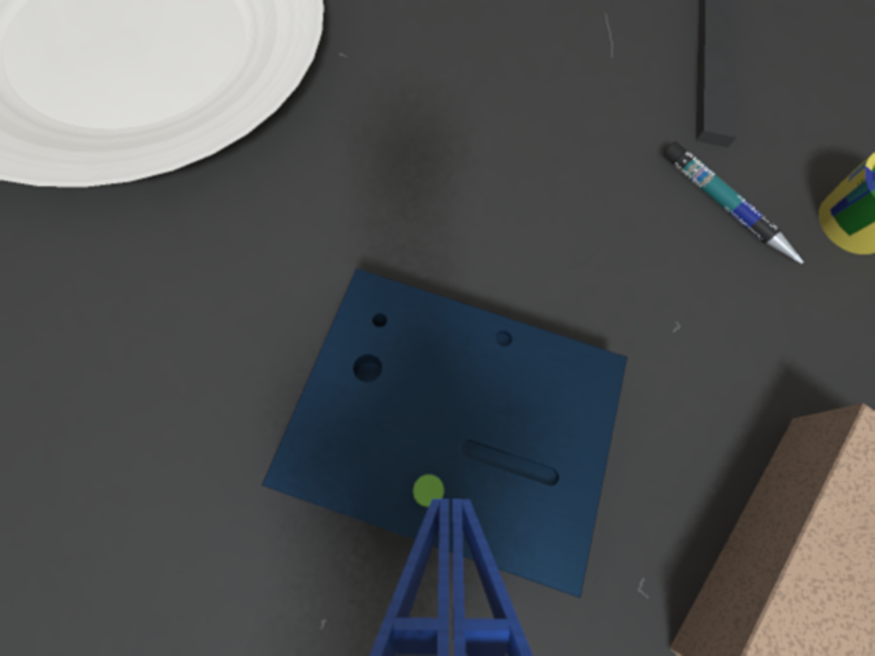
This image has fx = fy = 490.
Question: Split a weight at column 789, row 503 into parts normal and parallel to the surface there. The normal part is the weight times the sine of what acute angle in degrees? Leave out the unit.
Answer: 0

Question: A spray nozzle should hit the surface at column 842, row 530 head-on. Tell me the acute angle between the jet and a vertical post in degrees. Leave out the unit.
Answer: 0

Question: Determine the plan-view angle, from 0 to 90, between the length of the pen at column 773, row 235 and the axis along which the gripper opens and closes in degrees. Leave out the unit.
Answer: 49

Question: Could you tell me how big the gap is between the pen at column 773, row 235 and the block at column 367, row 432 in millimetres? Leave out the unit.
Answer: 121

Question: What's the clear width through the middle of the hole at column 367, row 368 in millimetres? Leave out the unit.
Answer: 13

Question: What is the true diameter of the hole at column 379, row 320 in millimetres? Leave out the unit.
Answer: 7

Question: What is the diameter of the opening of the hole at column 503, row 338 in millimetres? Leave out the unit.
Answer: 8

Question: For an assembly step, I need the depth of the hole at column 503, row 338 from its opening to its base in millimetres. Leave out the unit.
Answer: 4

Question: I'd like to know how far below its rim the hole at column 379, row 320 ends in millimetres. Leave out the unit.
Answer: 13

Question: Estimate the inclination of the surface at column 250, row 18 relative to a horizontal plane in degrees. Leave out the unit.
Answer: 19

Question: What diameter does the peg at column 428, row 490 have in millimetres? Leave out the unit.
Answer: 11

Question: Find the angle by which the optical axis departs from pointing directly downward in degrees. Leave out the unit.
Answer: 20

